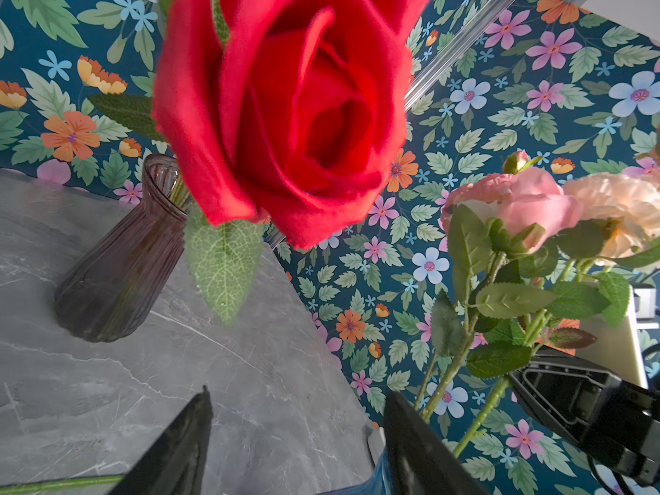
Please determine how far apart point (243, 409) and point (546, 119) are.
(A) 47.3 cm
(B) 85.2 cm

B

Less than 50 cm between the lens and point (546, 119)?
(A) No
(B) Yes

A

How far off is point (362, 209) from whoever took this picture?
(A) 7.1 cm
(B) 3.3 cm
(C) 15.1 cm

A

